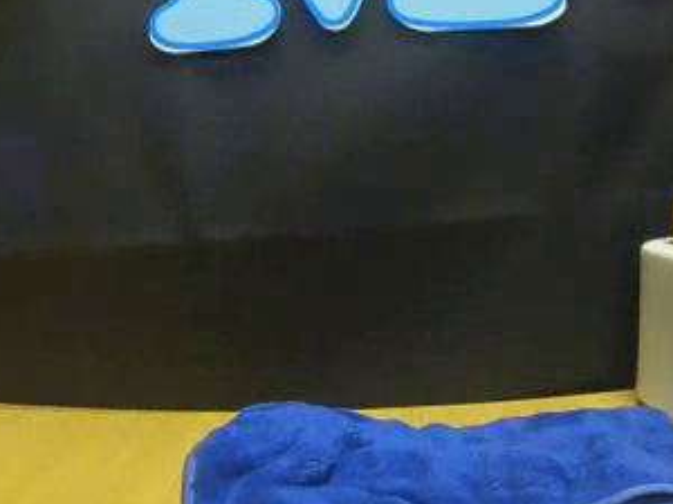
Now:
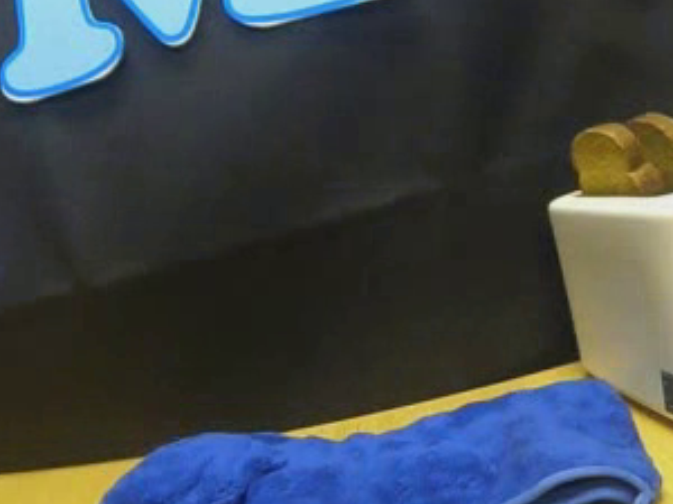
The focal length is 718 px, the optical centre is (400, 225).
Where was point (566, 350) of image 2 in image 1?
[622, 378]
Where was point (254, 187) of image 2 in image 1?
[376, 178]
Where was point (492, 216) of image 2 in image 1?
[581, 245]
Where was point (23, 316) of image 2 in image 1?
[118, 260]
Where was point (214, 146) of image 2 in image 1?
[347, 133]
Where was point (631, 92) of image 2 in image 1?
out of view
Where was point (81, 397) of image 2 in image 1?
[157, 346]
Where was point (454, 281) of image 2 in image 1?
[536, 297]
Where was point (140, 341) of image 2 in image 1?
[230, 303]
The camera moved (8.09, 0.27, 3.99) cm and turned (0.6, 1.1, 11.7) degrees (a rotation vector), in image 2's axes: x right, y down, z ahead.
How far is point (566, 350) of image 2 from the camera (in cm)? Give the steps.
Match in image 1: (622, 378)
Lens distortion: too large to triangulate
Depth: about 62.3 cm
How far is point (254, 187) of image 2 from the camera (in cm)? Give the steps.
Match in image 1: (376, 178)
Lens distortion: small
Corrected for the turn = (376, 178) rotated by (-0.6, -1.1, -11.7) degrees = (354, 193)
Disparity in x = 354 - 254 = 100 px
Pixels from centre = 354 - 400 = -46 px
Depth = (focal length * move right - pixels from centre * move ahead) / disparity = (718 * 8.09 - (-46) * 3.99) / 100 = (5808.62 - (-183.54)) / 100 = 5992.16 / 100 = 59.9 cm
